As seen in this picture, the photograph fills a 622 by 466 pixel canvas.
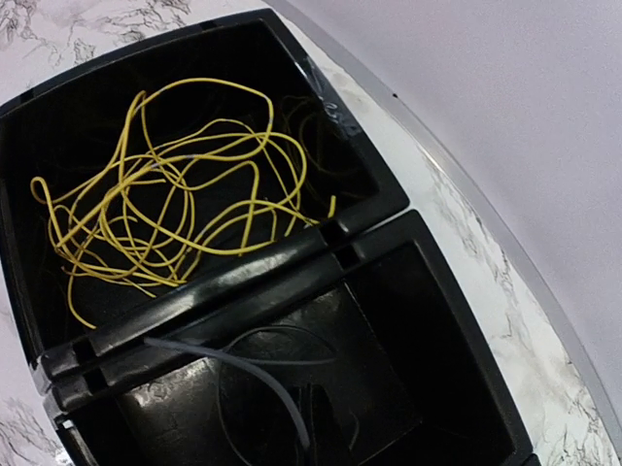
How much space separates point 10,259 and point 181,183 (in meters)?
0.103

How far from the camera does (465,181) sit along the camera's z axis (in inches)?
9.26

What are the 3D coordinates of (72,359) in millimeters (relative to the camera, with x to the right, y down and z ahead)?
(-71, 40, 81)

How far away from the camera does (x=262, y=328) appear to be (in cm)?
16.7

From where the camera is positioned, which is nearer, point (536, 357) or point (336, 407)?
point (336, 407)

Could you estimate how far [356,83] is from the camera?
241mm

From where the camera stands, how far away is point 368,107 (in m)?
0.234

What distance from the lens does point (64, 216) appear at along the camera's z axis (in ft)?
0.533

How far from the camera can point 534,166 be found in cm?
19.3

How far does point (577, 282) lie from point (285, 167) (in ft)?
0.797

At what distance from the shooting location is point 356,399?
0.165 metres

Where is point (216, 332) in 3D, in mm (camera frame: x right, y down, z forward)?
(-25, 30, 93)

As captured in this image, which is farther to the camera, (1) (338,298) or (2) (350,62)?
(2) (350,62)

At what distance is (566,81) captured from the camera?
141 millimetres

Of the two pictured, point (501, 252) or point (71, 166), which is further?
point (501, 252)

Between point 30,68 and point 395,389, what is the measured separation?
36.1 centimetres

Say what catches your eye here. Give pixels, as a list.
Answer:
- dark grey wire (255, 371)

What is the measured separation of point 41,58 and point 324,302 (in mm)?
298
